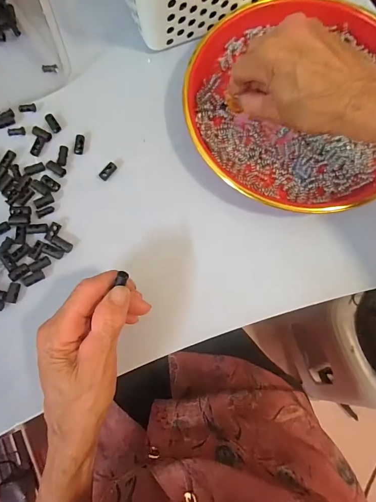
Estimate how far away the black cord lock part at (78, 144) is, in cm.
31.8
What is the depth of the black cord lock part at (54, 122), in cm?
32.2
